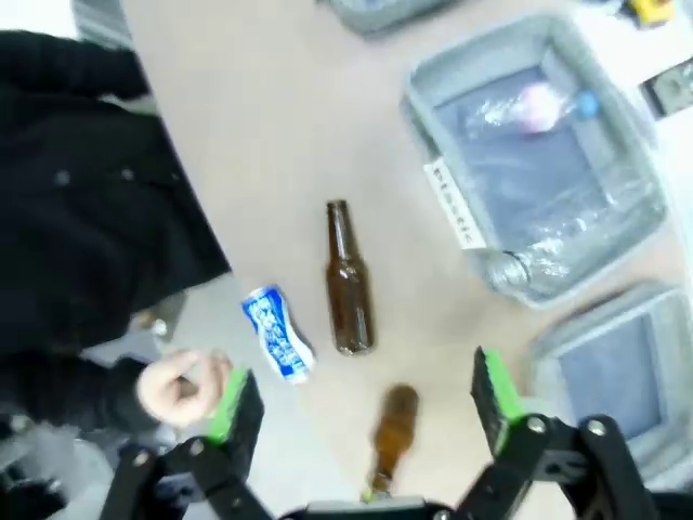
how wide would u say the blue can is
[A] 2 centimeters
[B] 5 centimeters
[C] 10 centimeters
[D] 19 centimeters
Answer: B
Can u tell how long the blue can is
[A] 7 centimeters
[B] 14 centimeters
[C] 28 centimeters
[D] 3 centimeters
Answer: B
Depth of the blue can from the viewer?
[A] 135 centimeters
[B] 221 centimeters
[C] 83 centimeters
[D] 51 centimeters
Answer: D
